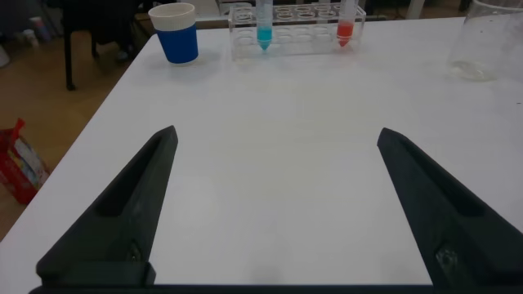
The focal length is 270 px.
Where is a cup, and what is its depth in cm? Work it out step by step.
Pixel: (184, 44)
Edge pixels: (158, 35), (195, 32)
Size in pixels = √((195 - 158)² + (35 - 32)²) = 37 px
True size ≈ 6.3 cm
Depth = focal length × true size / size in pixels = 270 × 6.3 / 37 = 46.0 cm
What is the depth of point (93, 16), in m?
1.489
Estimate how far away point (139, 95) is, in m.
0.418
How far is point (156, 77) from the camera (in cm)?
45.6
